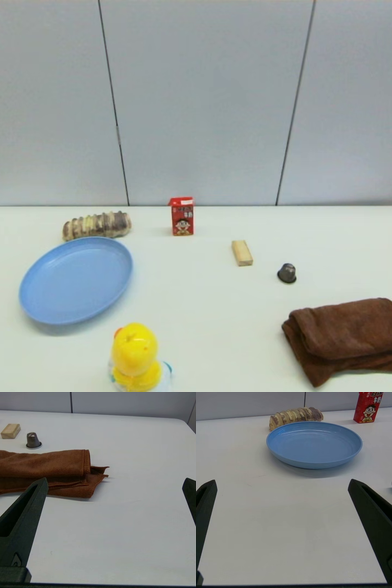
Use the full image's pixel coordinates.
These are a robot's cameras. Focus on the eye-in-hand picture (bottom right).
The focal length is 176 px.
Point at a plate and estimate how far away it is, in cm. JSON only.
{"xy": [285, 461], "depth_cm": 32.8}
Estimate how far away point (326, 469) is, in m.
0.334
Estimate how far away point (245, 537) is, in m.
0.229
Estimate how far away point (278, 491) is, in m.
0.293
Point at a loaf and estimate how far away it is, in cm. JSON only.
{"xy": [296, 416], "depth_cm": 46.3}
